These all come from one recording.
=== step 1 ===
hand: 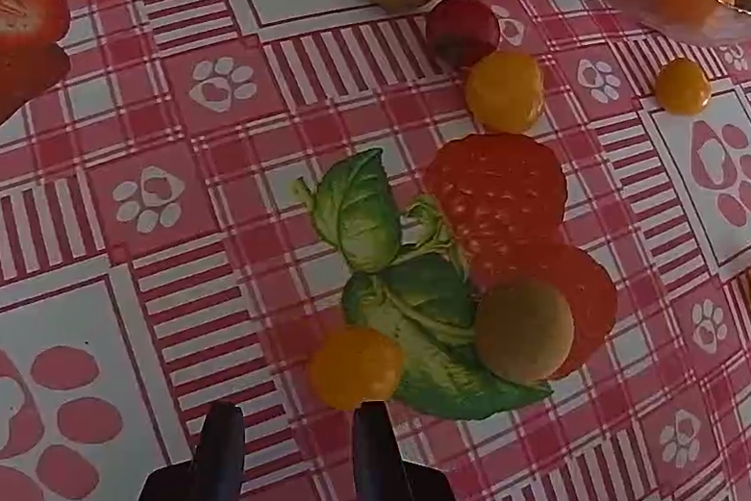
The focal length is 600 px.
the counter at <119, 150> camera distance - 15.5 centimeters
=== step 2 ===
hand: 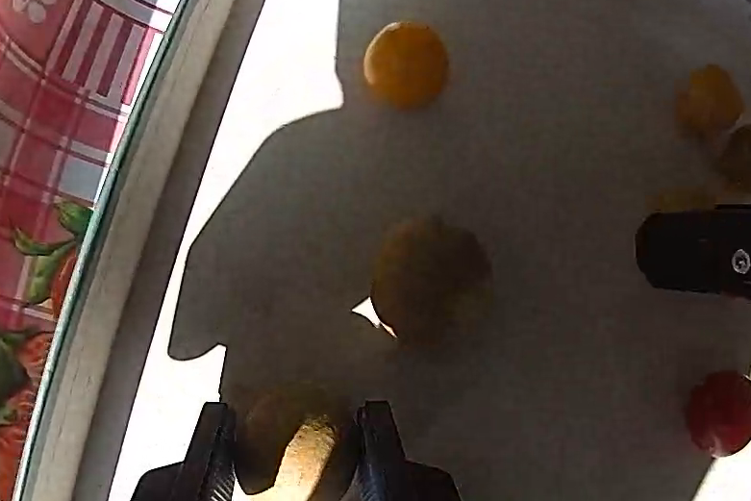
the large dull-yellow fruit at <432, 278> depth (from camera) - 11.6 centimeters
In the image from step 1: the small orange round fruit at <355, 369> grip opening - 2.2 centimeters
